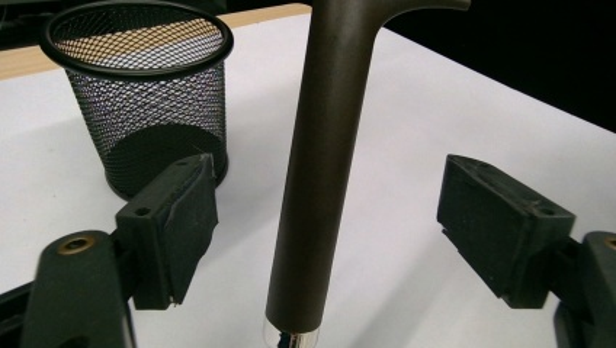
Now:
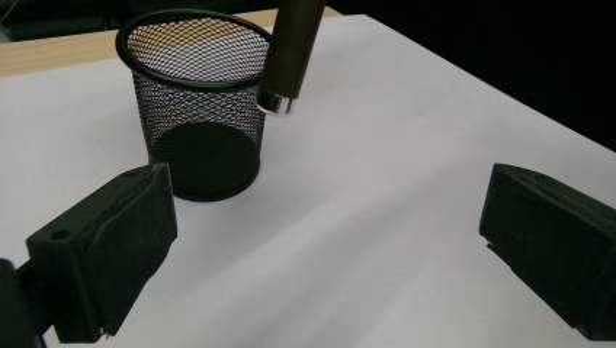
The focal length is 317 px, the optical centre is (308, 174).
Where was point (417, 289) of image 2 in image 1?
[402, 290]
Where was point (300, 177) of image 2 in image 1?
[272, 176]
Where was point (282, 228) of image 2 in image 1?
[251, 231]
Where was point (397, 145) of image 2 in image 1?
[379, 137]
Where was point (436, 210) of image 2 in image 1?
[422, 203]
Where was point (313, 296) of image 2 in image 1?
hidden
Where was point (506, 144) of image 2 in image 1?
[496, 130]
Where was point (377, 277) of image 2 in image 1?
[356, 279]
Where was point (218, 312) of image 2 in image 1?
[174, 329]
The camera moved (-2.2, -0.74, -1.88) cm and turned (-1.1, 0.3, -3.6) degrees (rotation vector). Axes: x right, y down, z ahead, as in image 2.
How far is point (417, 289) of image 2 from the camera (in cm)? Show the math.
Same point in image 1: (402, 290)
Lens distortion: small
Corrected for the turn = (402, 290) rotated by (1.1, -0.3, 3.6) degrees = (392, 289)
Shift in x = 392 - 417 = -25 px
Pixels from centre = 392 - 308 = 84 px
Depth = (focal length × move right - pixels from centre × move ahead) / shift = (317 × (-2.2) - 84 × (-1.88)) / (-25) = (-697.4 - (-157.92)) / (-25) = -539.48 / (-25) = 21.6 cm
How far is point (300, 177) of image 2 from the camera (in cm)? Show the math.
Same point in image 1: (272, 176)
Lens distortion: small
Corrected for the turn = (272, 176) rotated by (1.1, -0.3, 3.6) degrees = (270, 168)
Shift in x = 270 - 300 = -30 px
Pixels from centre = 270 - 308 = -38 px
Depth = (focal length × move right - pixels from centre × move ahead) / shift = (317 × (-2.2) - (-38) × (-1.88)) / (-30) = (-697.4 - 71.44) / (-30) = -768.84 / (-30) = 25.6 cm
